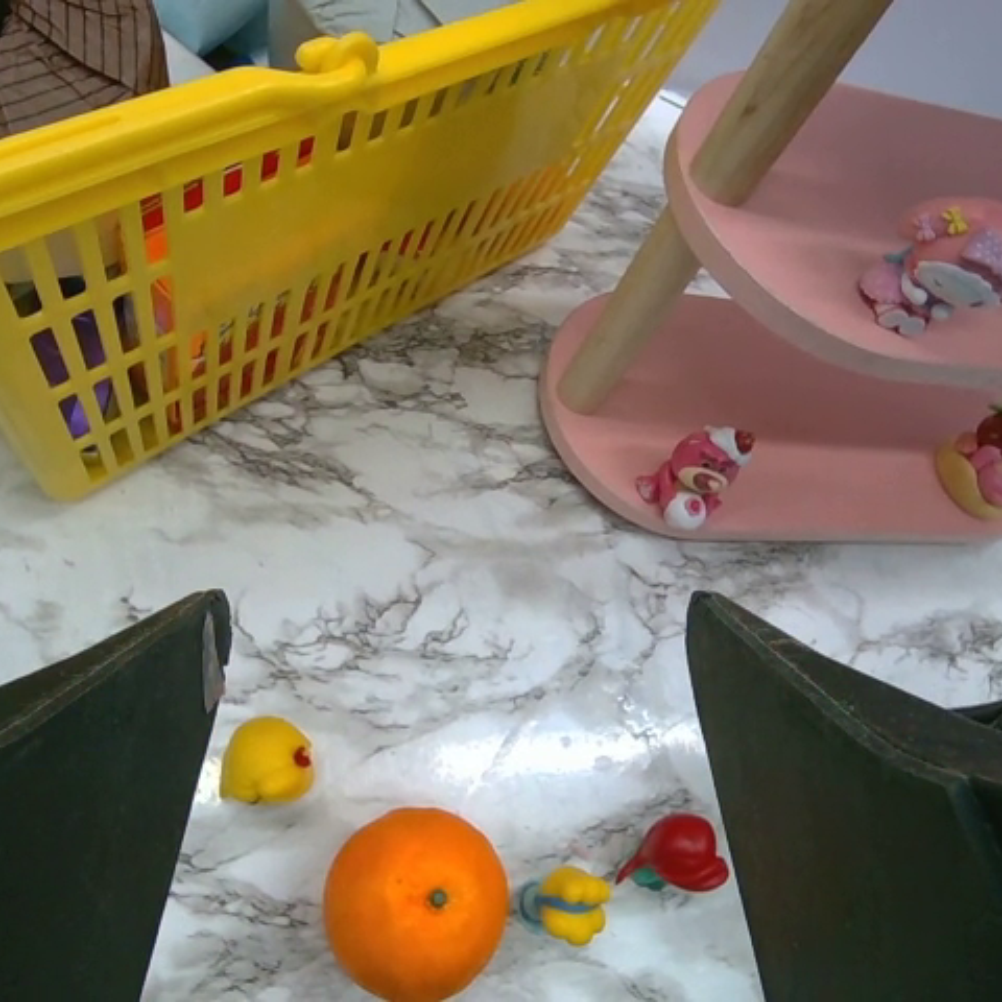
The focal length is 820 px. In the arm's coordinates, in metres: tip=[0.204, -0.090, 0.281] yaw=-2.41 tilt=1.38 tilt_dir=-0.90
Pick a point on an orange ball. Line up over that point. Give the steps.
Orange ball: at (416, 902)
Spot straight below the gripper: (310, 816)
Offset right in the image ≈ 0.038 m
Offset up in the image ≈ -0.039 m
Image right, in the arm's axes = (cos(yaw), sin(yaw)) = (cos(-2.41), sin(-2.41)) = (-0.744, -0.668)
Image up, in the arm's axes = (-sin(yaw), cos(yaw)) = (0.668, -0.744)
Move = offset right · image right + offset up · image up = 0.038 · (-0.744, -0.668) + (-0.039) · (0.668, -0.744) = (-0.054, 0.004) m
New position = tip + move = (0.204, -0.090) + (-0.054, 0.004) = (0.150, -0.086) m
Length of the move = √((-0.054)² + 0.004²) = 0.054 m
Lined up before the move (within 0.02 m)? 0.054 ≥ 0.02, so no
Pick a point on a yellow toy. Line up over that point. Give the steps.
Yellow toy: at (268, 756)
Spot straight below the gripper: (310, 816)
Offset right in the image ≈ -0.024 m
Offset up in the image ≈ 0.016 m
Image right, in the arm's axes = (cos(yaw), sin(yaw)) = (cos(-2.41), sin(-2.41)) = (-0.744, -0.668)
Image up, in the arm's axes = (-sin(yaw), cos(yaw)) = (0.668, -0.744)
Move = offset right · image right + offset up · image up = -0.024 · (-0.744, -0.668) + 0.016 · (0.668, -0.744) = (0.029, 0.004) m
New position = tip + move = (0.204, -0.090) + (0.029, 0.004) = (0.233, -0.086) m
Length of the move = √(0.029² + 0.004²) = 0.029 m
Lined up before the move (within 0.02 m)? 0.029 ≥ 0.02, so no
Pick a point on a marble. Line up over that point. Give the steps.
Marble: at (468, 631)
Spot straight below the gripper: (310, 816)
Offset right in the image ≈ 0.074 m
Offset up in the image ≈ 0.097 m
Image right, in the arm's axes = (cos(yaw), sin(yaw)) = (cos(-2.41), sin(-2.41)) = (-0.744, -0.668)
Image up, in the arm's axes = (-sin(yaw), cos(yaw)) = (0.668, -0.744)
Move = offset right · image right + offset up · image up = 0.074 · (-0.744, -0.668) + 0.097 · (0.668, -0.744) = (0.010, -0.122) m
New position = tip + move = (0.204, -0.090) + (0.010, -0.122) = (0.214, -0.212) m
Length of the move = √(0.010² + (-0.122)²) = 0.122 m
Lined up before the move (within 0.02 m)? 0.122 ≥ 0.02, so no
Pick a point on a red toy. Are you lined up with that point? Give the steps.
Red toy: at (677, 854)
Spot straight below the gripper: (310, 816)
Offset right in the image ≈ 0.163 m
Offset up in the image ≈ -0.016 m
Image right, in the arm's axes = (cos(yaw), sin(yaw)) = (cos(-2.41), sin(-2.41)) = (-0.744, -0.668)
Image up, in the arm's axes = (-sin(yaw), cos(yaw)) = (0.668, -0.744)
Move = offset right · image right + offset up · image up = 0.163 · (-0.744, -0.668) + (-0.016) · (0.668, -0.744) = (-0.132, -0.097) m
New position = tip + move = (0.204, -0.090) + (-0.132, -0.097) = (0.072, -0.187) m
Length of the move = √((-0.132)² + (-0.097)²) = 0.164 m
Lined up (within 0.02 m)? 0.164 ≥ 0.02, so no
